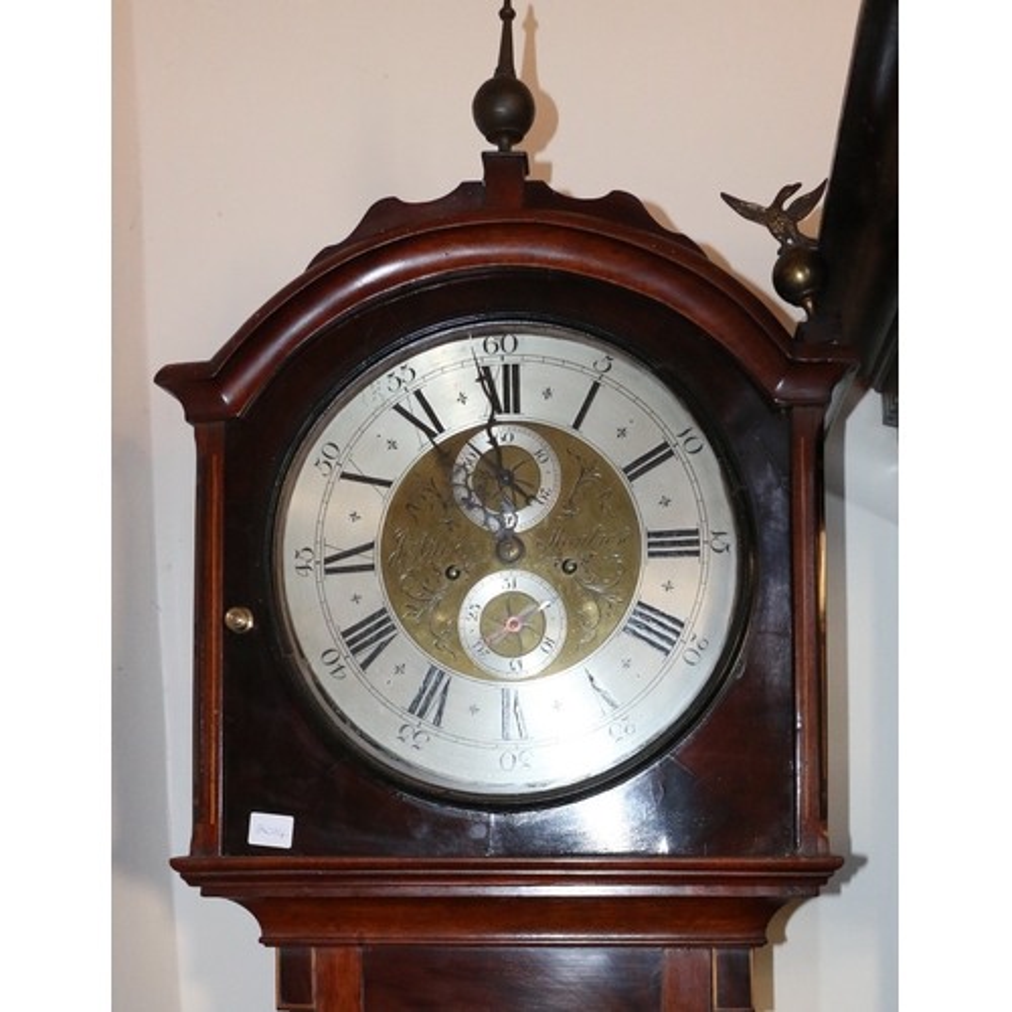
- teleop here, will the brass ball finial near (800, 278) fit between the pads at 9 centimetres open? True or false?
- True
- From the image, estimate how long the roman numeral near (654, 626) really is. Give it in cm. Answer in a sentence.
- The physical length of the roman numeral near (654, 626) comes to roughly 4 centimetres.
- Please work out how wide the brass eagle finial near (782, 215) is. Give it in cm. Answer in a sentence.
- The breadth of the brass eagle finial near (782, 215) is about 6 centimetres.
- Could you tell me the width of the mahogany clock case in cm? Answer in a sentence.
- The mahogany clock case is roughly 41 centimetres across.
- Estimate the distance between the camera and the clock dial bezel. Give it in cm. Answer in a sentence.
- The clock dial bezel appears at a camera distance of 145 centimetres.
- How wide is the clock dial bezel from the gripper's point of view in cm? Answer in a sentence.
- For the clock dial bezel, the width is 33 centimetres.
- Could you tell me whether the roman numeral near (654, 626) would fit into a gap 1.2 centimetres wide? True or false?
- False
